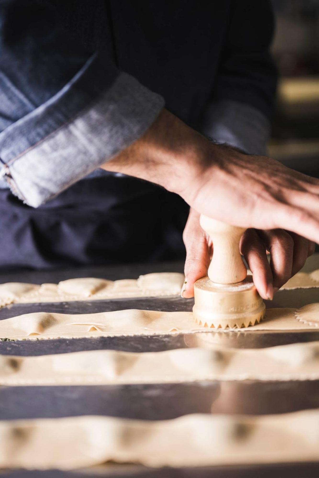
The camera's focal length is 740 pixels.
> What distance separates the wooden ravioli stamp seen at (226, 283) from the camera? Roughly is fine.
I'd say 61 centimeters.
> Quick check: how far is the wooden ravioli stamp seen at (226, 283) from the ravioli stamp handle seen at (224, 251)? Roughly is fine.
They're about 3 centimeters apart.
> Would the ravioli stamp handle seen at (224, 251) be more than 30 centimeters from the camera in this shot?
yes
